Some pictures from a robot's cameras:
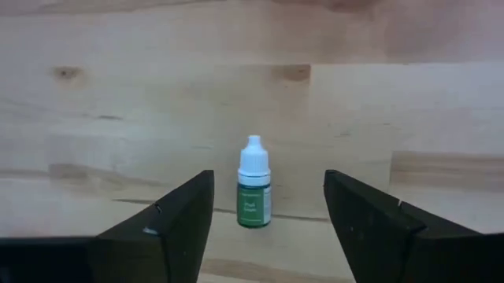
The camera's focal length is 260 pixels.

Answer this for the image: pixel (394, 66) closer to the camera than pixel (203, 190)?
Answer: no
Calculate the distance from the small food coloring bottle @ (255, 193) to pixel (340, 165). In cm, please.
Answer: approx. 4.8 cm
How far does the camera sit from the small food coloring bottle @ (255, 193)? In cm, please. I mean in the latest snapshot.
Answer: approx. 13.2 cm
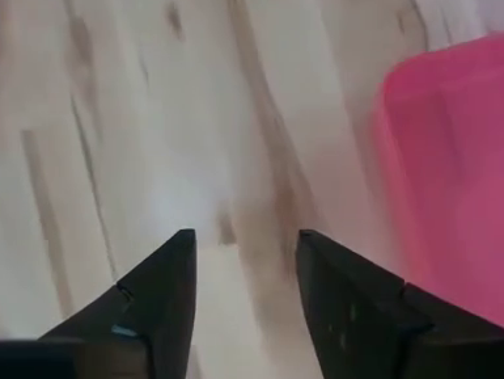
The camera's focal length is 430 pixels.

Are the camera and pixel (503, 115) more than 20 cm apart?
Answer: yes
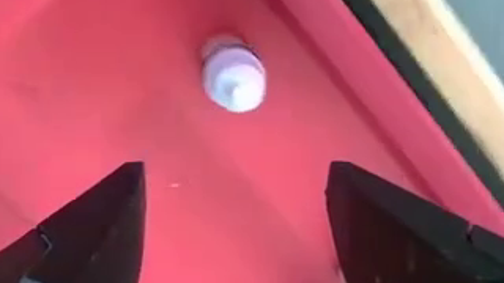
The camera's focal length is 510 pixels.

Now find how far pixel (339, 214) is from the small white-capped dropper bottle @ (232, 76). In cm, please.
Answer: approx. 4.9 cm
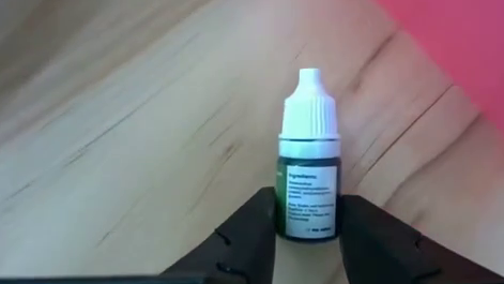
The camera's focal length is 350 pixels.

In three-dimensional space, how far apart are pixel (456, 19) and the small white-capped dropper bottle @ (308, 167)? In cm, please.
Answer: approx. 6.8 cm
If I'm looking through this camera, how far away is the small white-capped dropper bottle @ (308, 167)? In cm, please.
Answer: approx. 9.3 cm
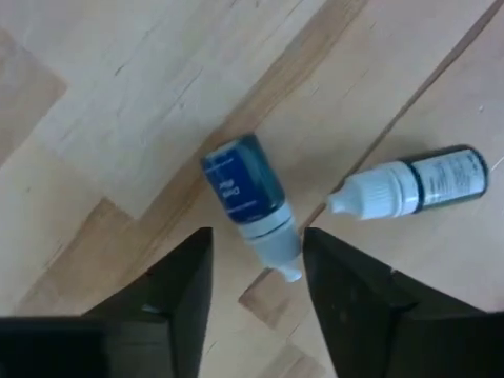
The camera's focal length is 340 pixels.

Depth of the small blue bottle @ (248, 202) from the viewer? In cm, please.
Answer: approx. 9.8 cm
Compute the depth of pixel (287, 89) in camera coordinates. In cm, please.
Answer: approx. 11.3 cm
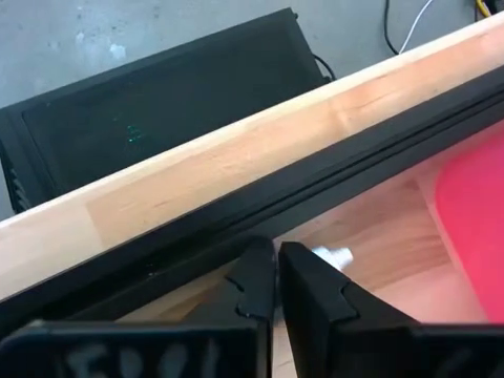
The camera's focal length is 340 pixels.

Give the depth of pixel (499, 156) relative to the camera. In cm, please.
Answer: approx. 15.5 cm
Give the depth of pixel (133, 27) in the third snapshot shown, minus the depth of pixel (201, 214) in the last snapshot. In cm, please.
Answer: 6.5 cm
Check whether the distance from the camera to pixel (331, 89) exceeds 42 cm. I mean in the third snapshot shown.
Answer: no
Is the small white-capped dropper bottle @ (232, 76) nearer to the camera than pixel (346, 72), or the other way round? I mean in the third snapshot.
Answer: the small white-capped dropper bottle @ (232, 76)
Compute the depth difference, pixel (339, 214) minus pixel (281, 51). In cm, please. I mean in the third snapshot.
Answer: approx. -6.9 cm
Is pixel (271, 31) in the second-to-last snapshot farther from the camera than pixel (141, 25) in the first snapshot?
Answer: no
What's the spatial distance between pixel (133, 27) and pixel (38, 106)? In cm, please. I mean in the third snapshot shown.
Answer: approx. 4.5 cm
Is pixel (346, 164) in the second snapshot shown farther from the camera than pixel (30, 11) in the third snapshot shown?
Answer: yes
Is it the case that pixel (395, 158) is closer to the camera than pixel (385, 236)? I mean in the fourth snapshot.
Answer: no
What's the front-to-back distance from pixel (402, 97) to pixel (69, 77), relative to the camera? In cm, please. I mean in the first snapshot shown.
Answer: approx. 3.7 cm
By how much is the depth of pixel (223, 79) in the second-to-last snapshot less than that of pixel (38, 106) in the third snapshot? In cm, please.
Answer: 6.9 cm
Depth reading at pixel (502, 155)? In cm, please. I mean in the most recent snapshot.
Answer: approx. 15.6 cm
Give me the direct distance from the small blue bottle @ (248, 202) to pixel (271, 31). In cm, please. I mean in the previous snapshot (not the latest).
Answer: approx. 5.7 cm
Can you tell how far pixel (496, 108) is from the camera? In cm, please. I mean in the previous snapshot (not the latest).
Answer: approx. 12.6 cm
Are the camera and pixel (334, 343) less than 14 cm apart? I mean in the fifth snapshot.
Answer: yes
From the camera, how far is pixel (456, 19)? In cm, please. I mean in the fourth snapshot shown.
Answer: approx. 10.5 cm
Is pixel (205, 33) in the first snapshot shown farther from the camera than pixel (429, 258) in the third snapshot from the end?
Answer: yes
